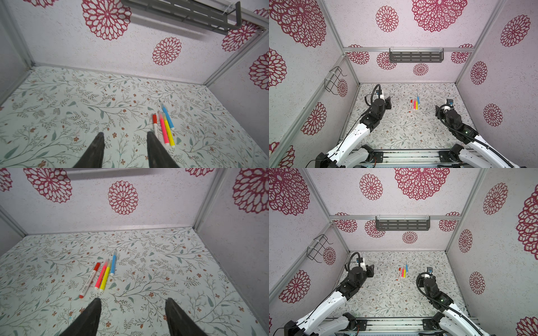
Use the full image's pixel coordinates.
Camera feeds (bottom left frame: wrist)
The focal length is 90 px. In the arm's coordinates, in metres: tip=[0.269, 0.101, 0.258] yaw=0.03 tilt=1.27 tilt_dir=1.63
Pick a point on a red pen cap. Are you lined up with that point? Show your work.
Red pen cap: pixel (97, 266)
Going straight down, the gripper lands at: (142, 335)
Offset right in the image ≈ -0.183 m
Offset up in the image ≈ 0.225 m
Image right, in the arm's axes = (cos(yaw), sin(yaw)) = (cos(0.03), sin(0.03)) = (1.000, 0.030)
Image up, in the arm's axes = (-sin(yaw), cos(yaw)) = (-0.030, 1.000)
Move = offset right · image right + offset up · image up = -0.183 · (1.000, 0.030) + 0.225 · (-0.030, 1.000) = (-0.190, 0.220) m
Goal = tip + move = (0.269, 0.101) + (-0.190, 0.220) = (0.079, 0.321) m
Distance to move = √((-0.190)² + 0.220²) = 0.291 m
Lined up (within 0.02 m)? 0.291 ≥ 0.02, so no
